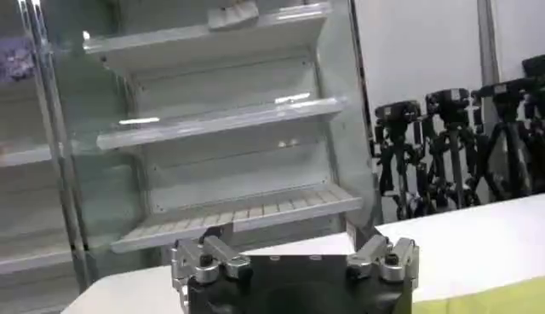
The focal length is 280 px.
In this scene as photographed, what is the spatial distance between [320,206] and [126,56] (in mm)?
936

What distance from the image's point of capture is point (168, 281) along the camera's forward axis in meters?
0.475

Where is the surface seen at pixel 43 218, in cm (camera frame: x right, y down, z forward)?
(-103.7, 25.9, 125.9)

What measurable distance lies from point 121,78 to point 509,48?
7.091 ft

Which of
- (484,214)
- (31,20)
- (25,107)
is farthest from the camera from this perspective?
(25,107)

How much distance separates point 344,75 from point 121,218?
1007 millimetres

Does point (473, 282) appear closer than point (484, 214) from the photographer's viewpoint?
Yes

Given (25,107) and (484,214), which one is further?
(25,107)

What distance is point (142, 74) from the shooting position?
51.98 inches

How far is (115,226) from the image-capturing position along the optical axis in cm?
104.3

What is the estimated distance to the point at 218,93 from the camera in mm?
1362

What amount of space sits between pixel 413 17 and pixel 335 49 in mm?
890

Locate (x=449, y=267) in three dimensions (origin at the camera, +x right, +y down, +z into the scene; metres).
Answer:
(0.239, 0.145, 0.379)

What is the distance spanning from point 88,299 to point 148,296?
11.3 cm

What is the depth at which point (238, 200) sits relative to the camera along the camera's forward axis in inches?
50.42

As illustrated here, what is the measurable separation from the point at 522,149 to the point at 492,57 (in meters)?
0.759

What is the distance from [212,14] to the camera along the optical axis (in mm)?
1010

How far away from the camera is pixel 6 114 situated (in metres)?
1.179

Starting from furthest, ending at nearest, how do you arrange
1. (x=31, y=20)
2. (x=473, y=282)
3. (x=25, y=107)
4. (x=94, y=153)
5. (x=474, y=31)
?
(x=474, y=31), (x=25, y=107), (x=94, y=153), (x=31, y=20), (x=473, y=282)

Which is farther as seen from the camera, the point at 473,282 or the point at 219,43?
the point at 219,43

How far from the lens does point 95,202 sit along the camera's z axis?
3.096 feet

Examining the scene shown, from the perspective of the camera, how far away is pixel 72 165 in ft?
2.802

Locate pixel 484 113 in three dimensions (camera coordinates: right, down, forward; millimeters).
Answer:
(1037, -232, 1365)
